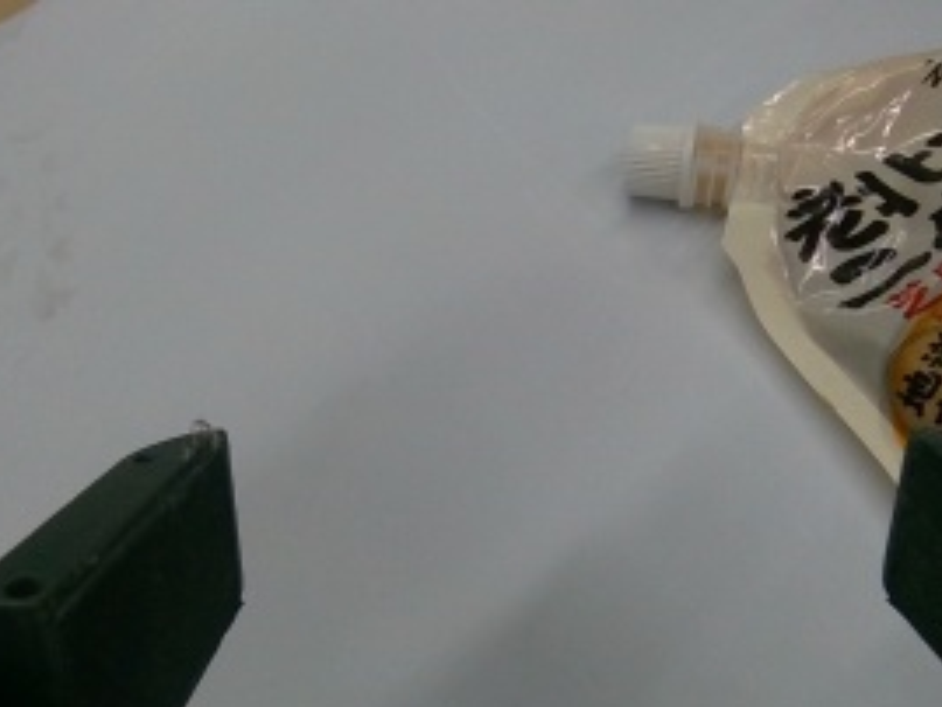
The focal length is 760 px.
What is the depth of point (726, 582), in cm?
14.4
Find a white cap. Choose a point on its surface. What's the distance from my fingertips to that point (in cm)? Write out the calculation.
Where the fingertips would meet: pixel (550, 463), depth ≈ 11.2 cm
White cap: pixel (663, 145), depth ≈ 18.4 cm
Forward = object depth − fingertip depth = 18.4 − 11.2 = 7.2 cm
Right of the fingertips ≈ 3.4 cm
Down from the fingertips ≈ -7.3 cm
Distance = √(forward² + right² + down²) = √(7.2² + 3.4² + (-7.3)²) = 10.8 cm
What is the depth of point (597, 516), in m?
0.156
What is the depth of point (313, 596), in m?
0.160
